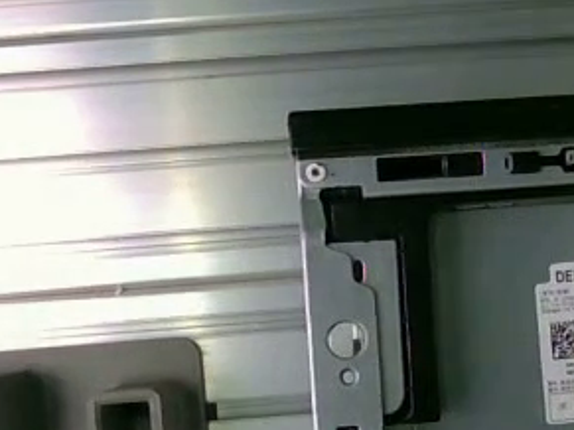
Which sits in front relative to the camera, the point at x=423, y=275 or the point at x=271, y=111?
Should be the point at x=423, y=275.
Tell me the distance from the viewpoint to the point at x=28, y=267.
Around 375 millimetres.
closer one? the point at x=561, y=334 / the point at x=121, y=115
It's the point at x=561, y=334.
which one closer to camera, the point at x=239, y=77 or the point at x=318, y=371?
The closer one is the point at x=318, y=371.
